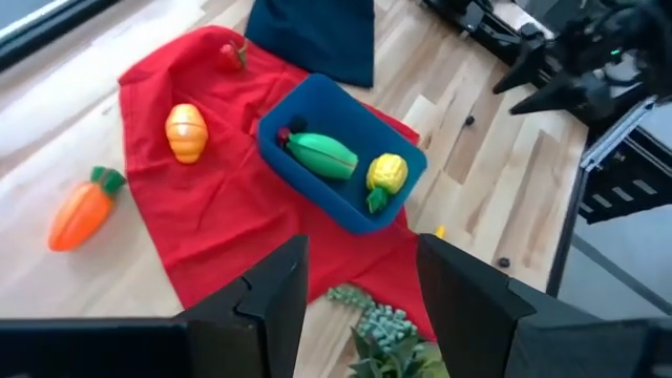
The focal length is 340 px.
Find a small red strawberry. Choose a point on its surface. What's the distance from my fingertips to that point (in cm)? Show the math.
Where the fingertips would meet: pixel (369, 251), depth ≈ 11.0 cm
Small red strawberry: pixel (232, 54), depth ≈ 45.0 cm
Forward = object depth - fingertip depth = 45.0 - 11.0 = 34.0 cm
Right of the fingertips ≈ -15.0 cm
Down from the fingertips ≈ -20.2 cm
Straight-line distance = √(forward² + right² + down²) = √(34.0² + (-15.0)² + (-20.2)²) = 42.3 cm
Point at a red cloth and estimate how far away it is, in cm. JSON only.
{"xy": [223, 211], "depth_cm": 40.0}
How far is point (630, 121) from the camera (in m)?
0.601
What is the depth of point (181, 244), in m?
0.375
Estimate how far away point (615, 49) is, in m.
0.400
